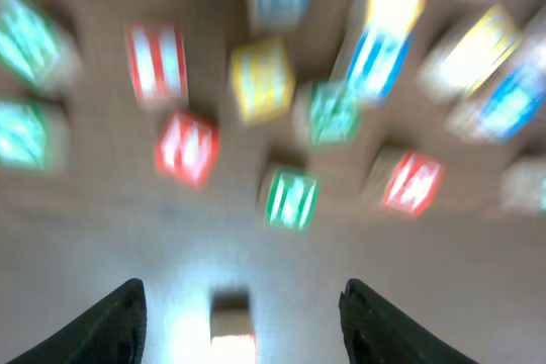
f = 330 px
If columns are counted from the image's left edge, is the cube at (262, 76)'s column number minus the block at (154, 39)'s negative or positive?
positive
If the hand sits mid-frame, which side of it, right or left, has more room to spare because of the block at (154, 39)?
right
